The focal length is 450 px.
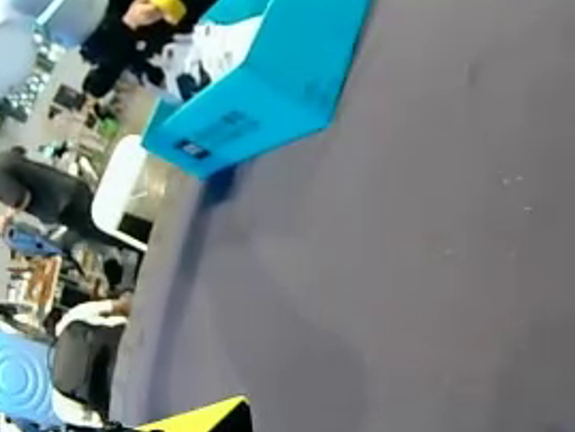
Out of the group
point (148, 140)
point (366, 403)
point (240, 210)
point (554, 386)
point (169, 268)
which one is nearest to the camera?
point (554, 386)

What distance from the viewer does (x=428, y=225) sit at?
35.5 cm

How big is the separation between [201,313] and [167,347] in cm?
12.6

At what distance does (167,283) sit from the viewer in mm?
794

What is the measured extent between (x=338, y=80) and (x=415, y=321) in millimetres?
341

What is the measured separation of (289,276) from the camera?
0.488 m

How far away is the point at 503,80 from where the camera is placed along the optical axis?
348 mm

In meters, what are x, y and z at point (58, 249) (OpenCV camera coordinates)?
(-1.835, 0.221, 3.221)

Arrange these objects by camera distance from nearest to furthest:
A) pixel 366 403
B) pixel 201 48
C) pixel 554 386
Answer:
pixel 554 386 < pixel 366 403 < pixel 201 48

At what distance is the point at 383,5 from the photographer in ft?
1.878

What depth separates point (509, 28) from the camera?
366mm

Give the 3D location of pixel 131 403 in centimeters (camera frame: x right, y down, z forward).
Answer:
(-32.1, 34.3, 78.3)

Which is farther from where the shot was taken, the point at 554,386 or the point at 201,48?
the point at 201,48

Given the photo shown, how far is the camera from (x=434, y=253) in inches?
13.35

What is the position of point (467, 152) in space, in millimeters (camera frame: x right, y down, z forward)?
(148, -55, 352)

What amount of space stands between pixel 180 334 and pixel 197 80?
14.86 inches

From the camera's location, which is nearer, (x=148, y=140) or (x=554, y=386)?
(x=554, y=386)

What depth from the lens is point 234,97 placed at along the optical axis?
0.535 meters

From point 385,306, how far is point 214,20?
70.3cm

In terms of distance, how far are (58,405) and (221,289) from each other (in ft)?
4.600

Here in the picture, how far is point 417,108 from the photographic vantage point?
1.394ft

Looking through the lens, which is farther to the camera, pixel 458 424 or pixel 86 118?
pixel 86 118

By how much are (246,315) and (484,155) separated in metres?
0.333
